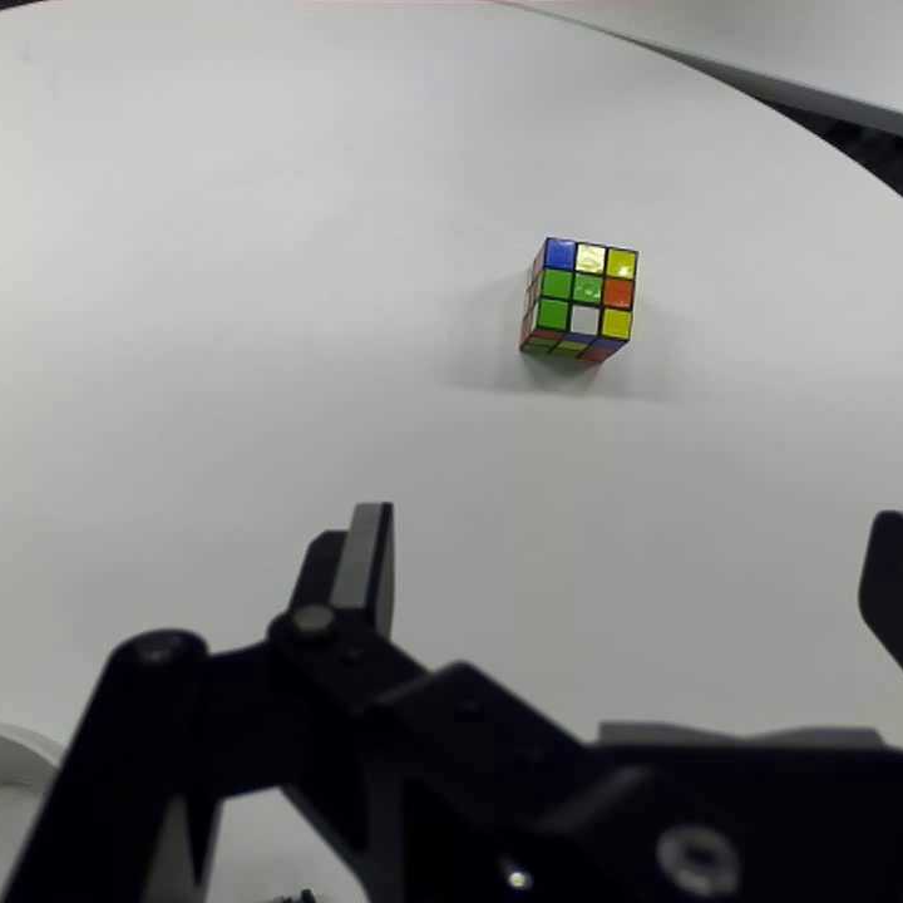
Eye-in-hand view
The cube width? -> Probably around 5.9 centimetres.
